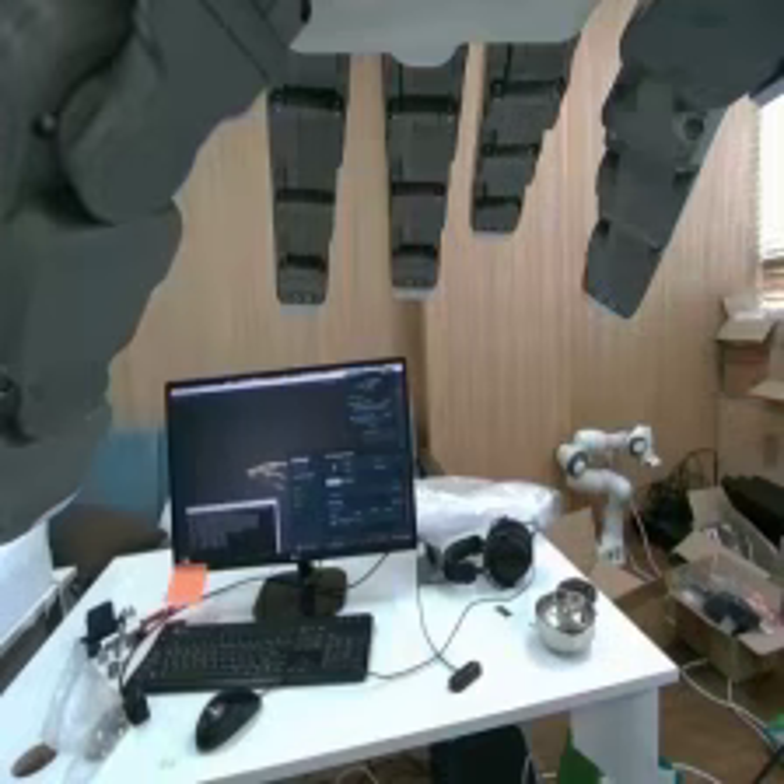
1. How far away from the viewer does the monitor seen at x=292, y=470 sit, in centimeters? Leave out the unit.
106.0
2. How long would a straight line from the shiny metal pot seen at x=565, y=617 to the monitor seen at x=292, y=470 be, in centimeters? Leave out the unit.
59.8
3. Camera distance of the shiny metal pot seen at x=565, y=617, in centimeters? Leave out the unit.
87.7
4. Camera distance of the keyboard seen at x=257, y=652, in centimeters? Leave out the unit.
90.6
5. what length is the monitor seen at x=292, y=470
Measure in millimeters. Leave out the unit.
532
